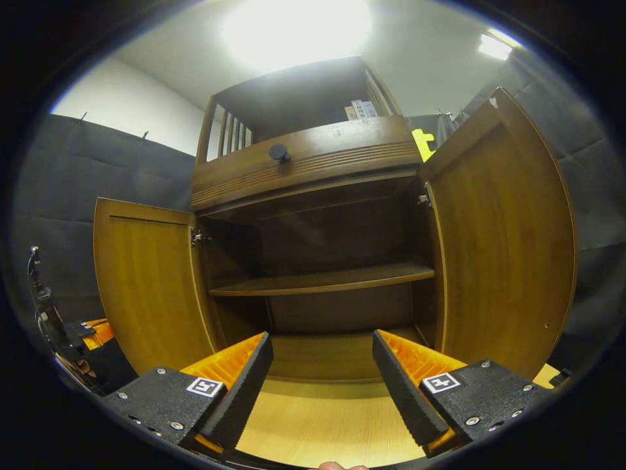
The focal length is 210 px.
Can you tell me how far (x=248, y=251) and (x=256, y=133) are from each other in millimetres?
661

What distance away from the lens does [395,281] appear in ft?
1.020

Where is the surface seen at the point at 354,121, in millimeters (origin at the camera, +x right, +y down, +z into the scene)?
(77, -247, 342)

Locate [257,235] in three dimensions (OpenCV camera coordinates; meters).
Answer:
(-0.183, 0.003, 0.668)

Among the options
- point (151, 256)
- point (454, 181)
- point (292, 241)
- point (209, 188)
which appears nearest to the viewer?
point (454, 181)

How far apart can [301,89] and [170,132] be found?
1.309 meters

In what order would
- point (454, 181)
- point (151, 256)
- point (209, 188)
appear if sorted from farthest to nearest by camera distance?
point (209, 188)
point (151, 256)
point (454, 181)

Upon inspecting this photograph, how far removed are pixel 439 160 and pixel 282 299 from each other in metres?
0.631

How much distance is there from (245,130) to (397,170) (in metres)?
0.793

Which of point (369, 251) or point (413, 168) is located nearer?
point (413, 168)

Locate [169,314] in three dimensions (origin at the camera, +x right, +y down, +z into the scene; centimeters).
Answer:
(-27.2, 16.6, 30.0)

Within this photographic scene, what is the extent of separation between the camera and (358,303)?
59.2cm

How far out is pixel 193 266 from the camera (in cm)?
39.1

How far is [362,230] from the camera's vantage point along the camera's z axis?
596 mm

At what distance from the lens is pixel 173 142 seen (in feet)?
4.000

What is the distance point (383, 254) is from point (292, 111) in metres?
0.718

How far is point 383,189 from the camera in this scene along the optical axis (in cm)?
39.5

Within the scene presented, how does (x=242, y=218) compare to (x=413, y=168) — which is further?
(x=242, y=218)

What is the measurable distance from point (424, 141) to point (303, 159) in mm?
1020

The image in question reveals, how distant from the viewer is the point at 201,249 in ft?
1.390

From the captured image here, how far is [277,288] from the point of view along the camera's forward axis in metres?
0.392

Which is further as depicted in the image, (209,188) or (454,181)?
(209,188)

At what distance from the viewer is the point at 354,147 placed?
337 millimetres
